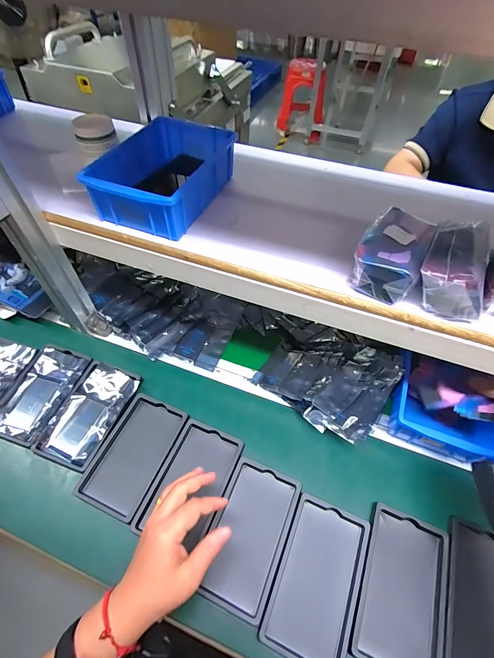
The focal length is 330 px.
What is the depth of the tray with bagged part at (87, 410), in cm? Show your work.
Edge pixels: (118, 369), (56, 462)
Physical size: about 17.4 cm
Apparent size = sqrt((118 - 56)^2 + (462 - 369)^2) = 112 px
Depth = focal length * physical size / apparent size = 330 * 17.4 / 112 = 51.3 cm
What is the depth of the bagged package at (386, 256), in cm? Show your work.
Edge pixels: (408, 213), (373, 298)
Physical size: about 10.4 cm
Apparent size = sqrt((408 - 373)^2 + (298 - 213)^2) = 92 px
Depth = focal length * physical size / apparent size = 330 * 10.4 / 92 = 37.3 cm
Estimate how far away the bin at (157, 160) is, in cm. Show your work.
Edge pixels: (77, 176), (232, 176)
Physical size: about 21.1 cm
Apparent size = 232 - 77 = 155 px
Depth = focal length * physical size / apparent size = 330 * 21.1 / 155 = 44.9 cm
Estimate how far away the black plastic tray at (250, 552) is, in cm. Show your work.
Edge pixels: (272, 471), (228, 610)
Physical size: about 18.8 cm
Apparent size = sqrt((272 - 228)^2 + (610 - 471)^2) = 146 px
Depth = focal length * physical size / apparent size = 330 * 18.8 / 146 = 42.5 cm
